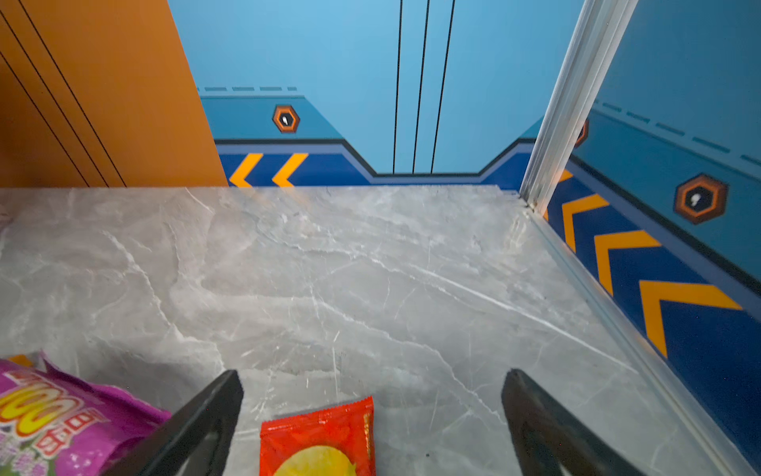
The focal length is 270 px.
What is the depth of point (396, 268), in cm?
33.9
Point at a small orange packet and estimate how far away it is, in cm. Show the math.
Position in the image: (321, 443)
Edges: (260, 436), (372, 436)
Apparent span = 372 - 260 = 112 px
Real span ~ 8.3 cm
Depth = focal length * real span / apparent span = 270 * 8.3 / 112 = 20.0 cm
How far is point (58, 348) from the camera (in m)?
0.260
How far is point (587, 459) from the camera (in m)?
0.060
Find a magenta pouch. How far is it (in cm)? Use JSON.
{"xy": [72, 423], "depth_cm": 15.6}
